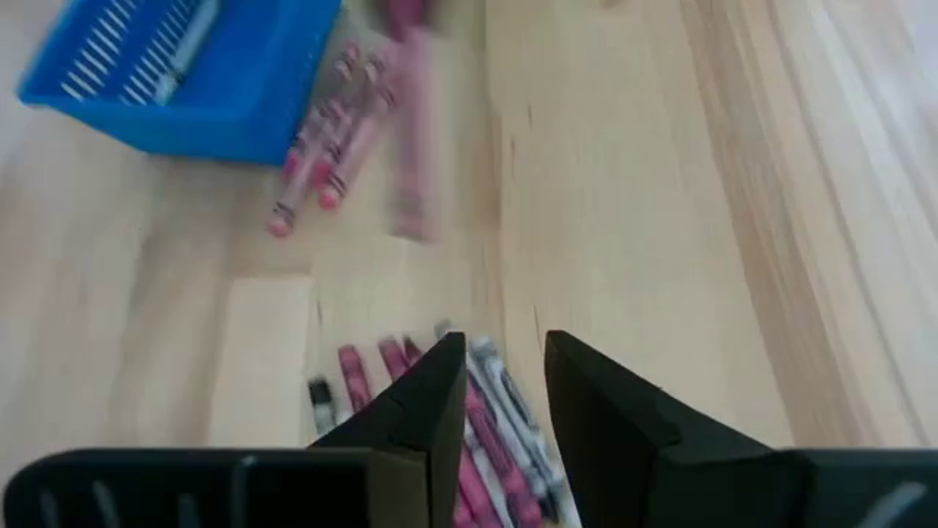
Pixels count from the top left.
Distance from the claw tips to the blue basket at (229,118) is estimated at 16.6 cm.
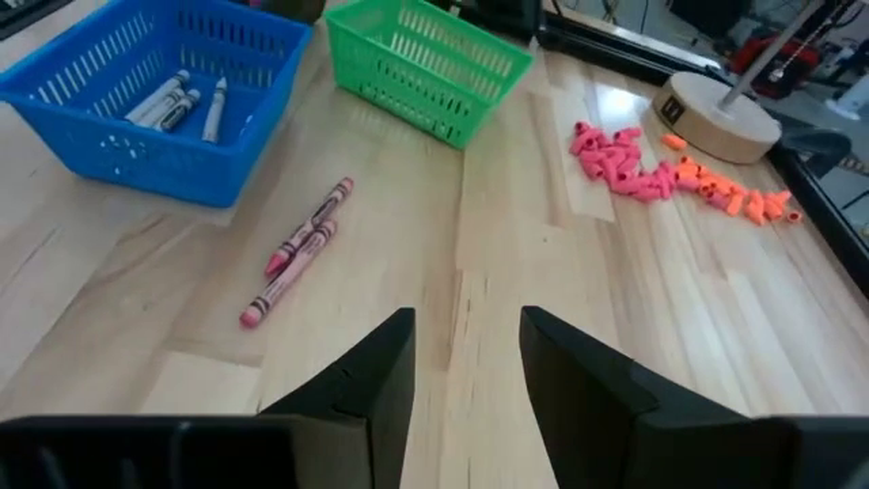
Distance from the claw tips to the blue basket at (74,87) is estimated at 27.2 cm.
